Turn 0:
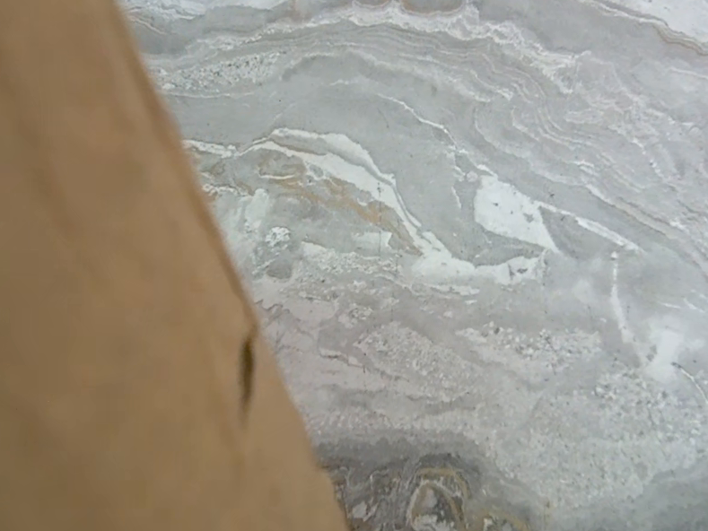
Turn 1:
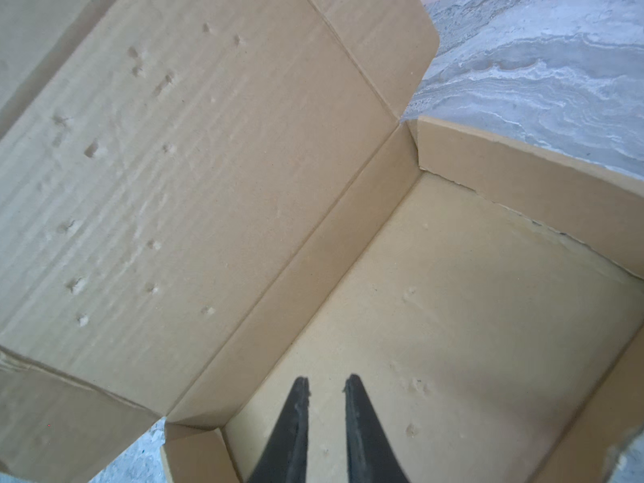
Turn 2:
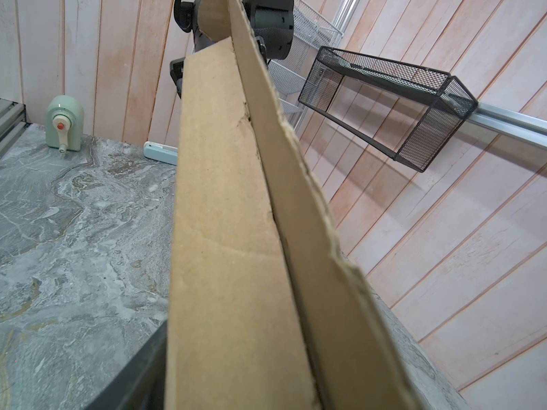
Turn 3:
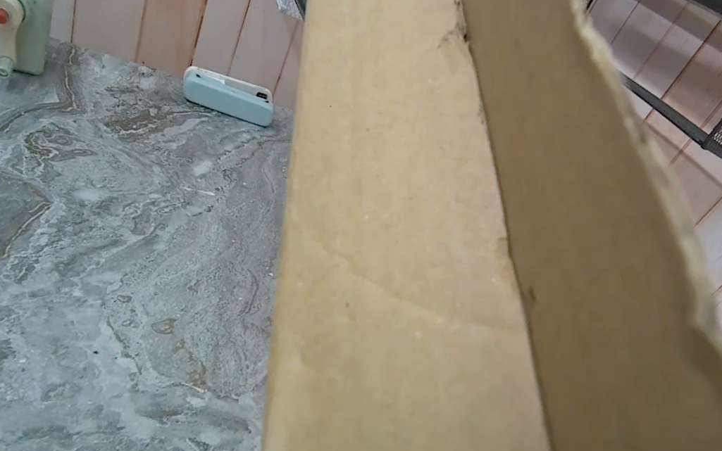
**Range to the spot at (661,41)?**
57.2 centimeters

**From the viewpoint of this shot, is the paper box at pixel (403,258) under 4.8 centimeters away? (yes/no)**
no

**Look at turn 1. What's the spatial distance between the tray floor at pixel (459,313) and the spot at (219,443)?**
20.6 centimeters

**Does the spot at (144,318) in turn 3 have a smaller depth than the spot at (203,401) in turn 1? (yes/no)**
no

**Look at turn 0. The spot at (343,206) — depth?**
23.5 centimeters

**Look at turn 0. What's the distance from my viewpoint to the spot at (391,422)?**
19.9 centimeters

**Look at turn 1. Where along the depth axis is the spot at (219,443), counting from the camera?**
21.8 centimeters

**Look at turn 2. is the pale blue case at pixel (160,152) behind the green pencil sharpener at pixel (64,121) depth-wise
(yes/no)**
yes

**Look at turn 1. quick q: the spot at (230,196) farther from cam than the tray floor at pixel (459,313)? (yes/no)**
no

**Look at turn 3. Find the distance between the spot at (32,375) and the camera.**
29.5 centimeters

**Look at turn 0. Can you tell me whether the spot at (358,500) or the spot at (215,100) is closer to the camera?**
the spot at (358,500)

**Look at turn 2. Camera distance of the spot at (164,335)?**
6.8 centimeters

